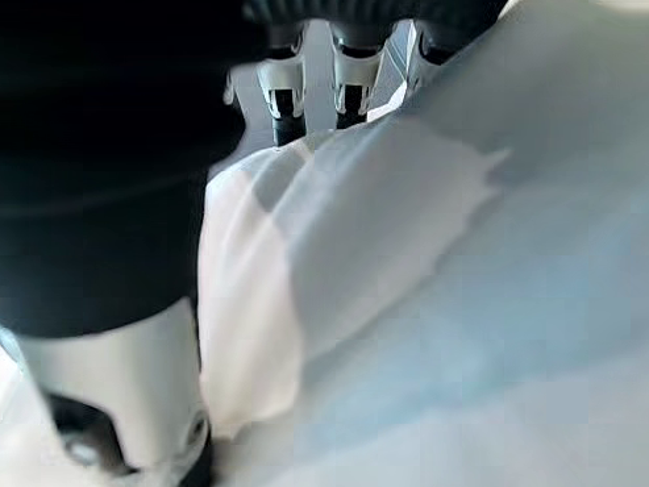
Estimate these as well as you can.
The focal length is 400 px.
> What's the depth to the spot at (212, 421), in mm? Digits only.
84
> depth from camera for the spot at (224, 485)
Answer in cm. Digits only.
7.5
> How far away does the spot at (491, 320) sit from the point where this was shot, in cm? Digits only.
6.7
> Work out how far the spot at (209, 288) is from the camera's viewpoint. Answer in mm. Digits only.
106
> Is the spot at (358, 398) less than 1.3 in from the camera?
No
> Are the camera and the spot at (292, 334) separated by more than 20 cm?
No
